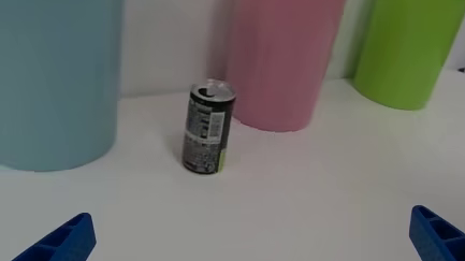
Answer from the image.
Query: How long is it, the can at (207,128)?
Result: roughly 111 mm
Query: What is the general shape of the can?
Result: The can is cylindrical.
Query: Ignore everything else; how wide is the can at (207,128)?
Result: roughly 49 mm
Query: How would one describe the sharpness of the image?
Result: Slightly soft and blurry.
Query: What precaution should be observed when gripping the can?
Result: Grip gently to avoid denting it.
